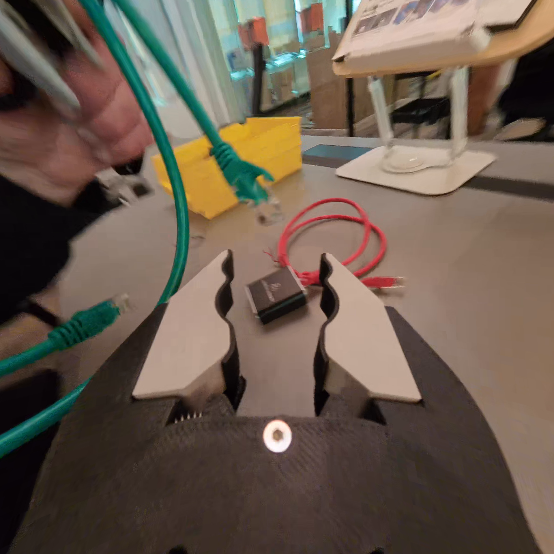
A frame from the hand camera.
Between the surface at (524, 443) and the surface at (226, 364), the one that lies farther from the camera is the surface at (524, 443).
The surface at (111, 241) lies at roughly 526 mm from the camera.
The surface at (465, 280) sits 236 mm from the camera.
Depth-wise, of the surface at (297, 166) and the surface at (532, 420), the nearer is the surface at (532, 420).
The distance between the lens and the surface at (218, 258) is 123 mm.
